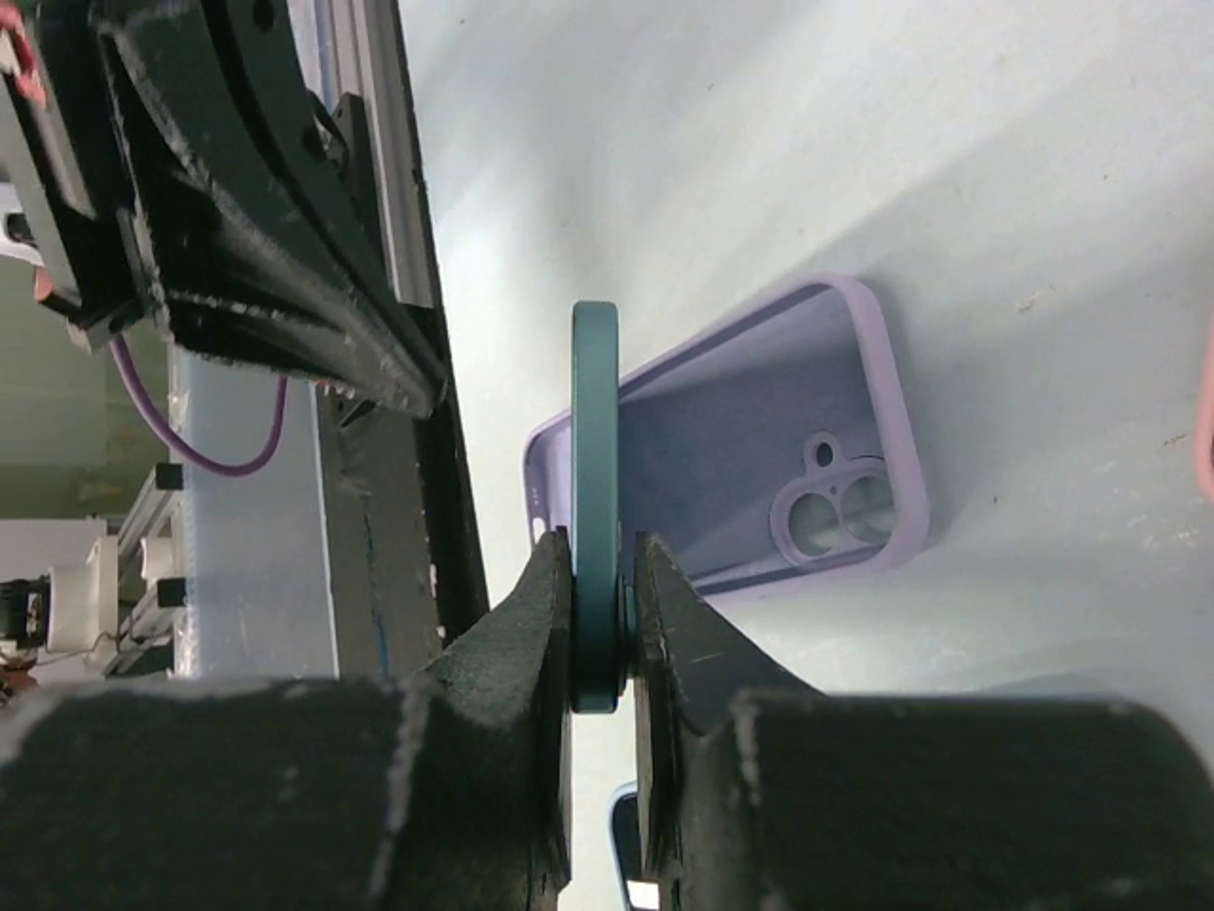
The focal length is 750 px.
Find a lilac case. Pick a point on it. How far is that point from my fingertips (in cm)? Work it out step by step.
Where the fingertips would meet: at (609, 544), depth ≈ 14.9 cm
Lilac case: at (769, 456), depth ≈ 21.0 cm
Ahead = object depth - fingertip depth = 21.0 - 14.9 = 6.1 cm
Right of the fingertips ≈ 4.5 cm
Down from the fingertips ≈ -1.8 cm
Straight-line distance = sqrt(ahead^2 + right^2 + down^2) = sqrt(6.1^2 + 4.5^2 + (-1.8)^2) = 7.8 cm
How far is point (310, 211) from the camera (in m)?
0.208
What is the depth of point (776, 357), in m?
0.210
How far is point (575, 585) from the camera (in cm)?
11.5
